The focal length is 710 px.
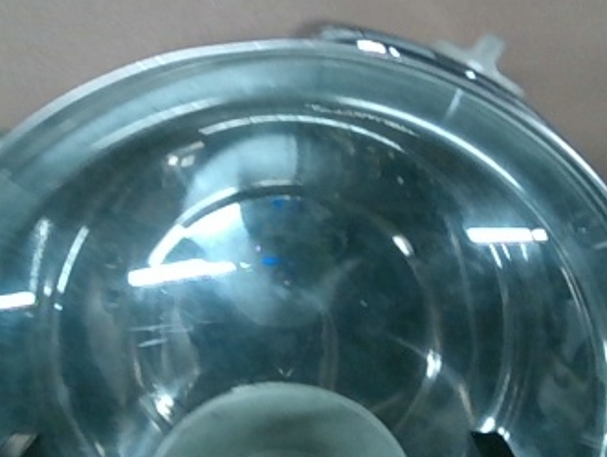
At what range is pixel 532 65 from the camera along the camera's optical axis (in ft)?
1.086

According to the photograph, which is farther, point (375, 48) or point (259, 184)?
point (259, 184)

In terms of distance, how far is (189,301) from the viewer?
0.266 metres

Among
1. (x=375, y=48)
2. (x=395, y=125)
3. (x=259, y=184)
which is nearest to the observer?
(x=375, y=48)

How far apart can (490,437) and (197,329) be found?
0.144 metres

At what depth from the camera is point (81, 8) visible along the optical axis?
317mm

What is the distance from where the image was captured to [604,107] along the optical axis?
0.336 m

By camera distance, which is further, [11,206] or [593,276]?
[593,276]

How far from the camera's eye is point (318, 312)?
282 mm

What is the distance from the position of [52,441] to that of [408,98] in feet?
0.551

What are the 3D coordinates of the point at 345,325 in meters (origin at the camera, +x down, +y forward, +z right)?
(0.038, 0.285, 0.017)

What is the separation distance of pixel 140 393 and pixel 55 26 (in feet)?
0.559

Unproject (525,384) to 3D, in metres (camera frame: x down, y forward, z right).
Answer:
(0.057, 0.265, 0.081)

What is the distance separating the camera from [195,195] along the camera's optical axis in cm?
25.4

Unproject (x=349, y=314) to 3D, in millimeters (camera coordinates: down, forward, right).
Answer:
(34, 284, 18)

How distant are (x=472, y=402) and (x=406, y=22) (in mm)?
170

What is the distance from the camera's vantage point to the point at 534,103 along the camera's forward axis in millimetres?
335

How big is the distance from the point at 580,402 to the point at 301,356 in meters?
0.103

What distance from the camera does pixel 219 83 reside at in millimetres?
199

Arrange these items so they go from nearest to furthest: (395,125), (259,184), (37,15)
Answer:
(395,125) → (259,184) → (37,15)

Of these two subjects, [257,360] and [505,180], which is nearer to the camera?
[505,180]

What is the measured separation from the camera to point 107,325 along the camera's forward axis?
0.253 m

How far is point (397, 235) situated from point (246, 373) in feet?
0.257
